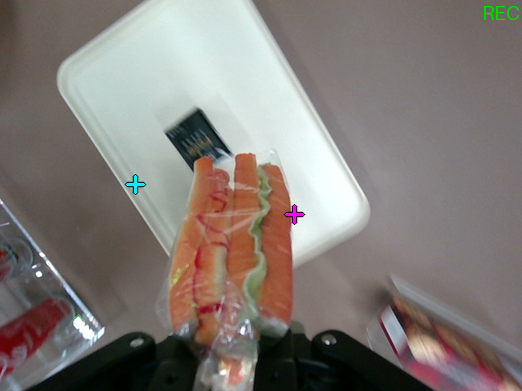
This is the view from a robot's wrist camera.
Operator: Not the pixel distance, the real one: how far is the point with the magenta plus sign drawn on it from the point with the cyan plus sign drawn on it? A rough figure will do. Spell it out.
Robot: twenty-two centimetres
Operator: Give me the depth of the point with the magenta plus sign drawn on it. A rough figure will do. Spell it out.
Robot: forty-two centimetres
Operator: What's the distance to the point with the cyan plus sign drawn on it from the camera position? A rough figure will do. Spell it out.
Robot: forty-three centimetres
